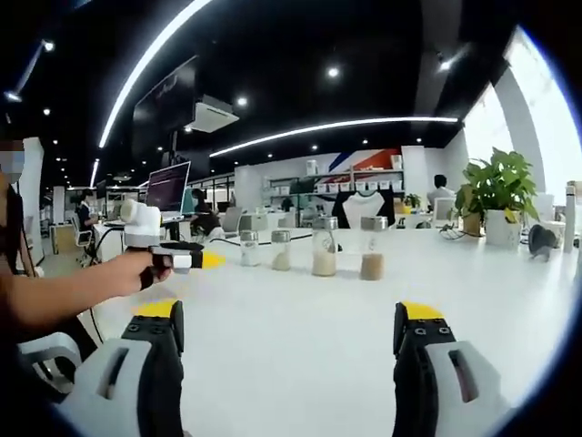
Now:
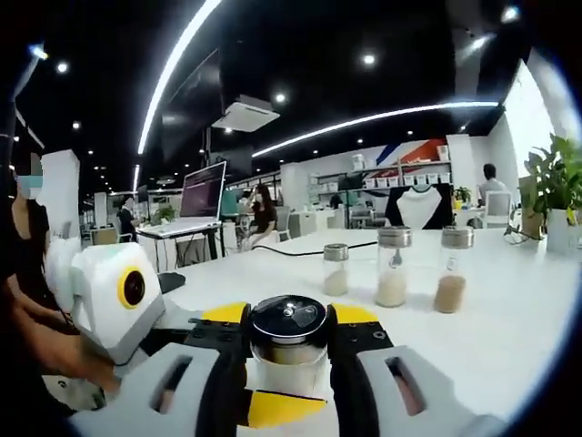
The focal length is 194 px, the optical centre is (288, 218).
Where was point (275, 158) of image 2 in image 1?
[230, 160]
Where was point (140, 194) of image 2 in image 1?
[99, 190]
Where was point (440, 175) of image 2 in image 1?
[392, 182]
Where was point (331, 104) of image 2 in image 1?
[290, 110]
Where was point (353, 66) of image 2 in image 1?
[319, 77]
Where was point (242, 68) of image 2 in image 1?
[211, 69]
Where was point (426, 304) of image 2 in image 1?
[355, 275]
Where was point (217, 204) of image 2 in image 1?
[181, 200]
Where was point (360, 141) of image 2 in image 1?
[315, 148]
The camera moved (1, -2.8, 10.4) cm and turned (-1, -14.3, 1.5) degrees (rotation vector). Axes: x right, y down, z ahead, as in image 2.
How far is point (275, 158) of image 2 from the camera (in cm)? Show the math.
Same point in image 1: (230, 160)
Lens distortion: small
Corrected for the turn = (230, 160) rotated by (1, 14.3, -1.5) degrees = (278, 160)
Shift in x = 278 − 275 = 3 px, too small to triangulate
Depth by eye ≈ 585.7 cm
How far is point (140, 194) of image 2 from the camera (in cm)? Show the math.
Same point in image 1: (99, 190)
Lens distortion: too large to triangulate
Depth by eye ≈ 344.5 cm
